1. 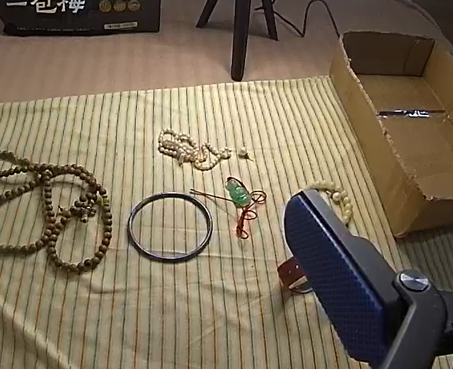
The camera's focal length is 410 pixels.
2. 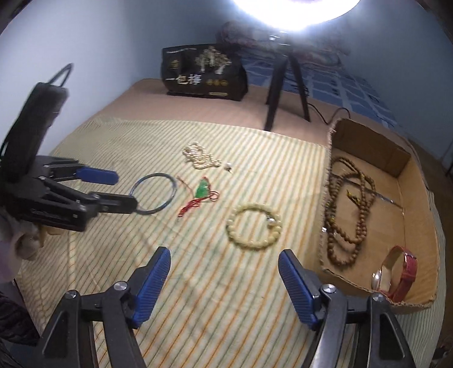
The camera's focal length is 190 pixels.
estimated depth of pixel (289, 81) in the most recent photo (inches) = 24.3
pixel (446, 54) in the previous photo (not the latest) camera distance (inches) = 19.0
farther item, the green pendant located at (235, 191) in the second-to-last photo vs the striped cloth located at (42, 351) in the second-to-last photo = green pendant
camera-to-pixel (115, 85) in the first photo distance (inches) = 18.1
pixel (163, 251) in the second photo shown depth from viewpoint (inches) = 3.7
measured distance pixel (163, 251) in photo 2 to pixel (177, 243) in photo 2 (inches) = 4.0
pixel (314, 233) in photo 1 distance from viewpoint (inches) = 4.0
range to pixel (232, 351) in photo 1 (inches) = 11.5
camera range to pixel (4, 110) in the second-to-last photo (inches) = 15.6
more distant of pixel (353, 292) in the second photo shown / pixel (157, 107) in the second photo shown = pixel (157, 107) in the second photo shown
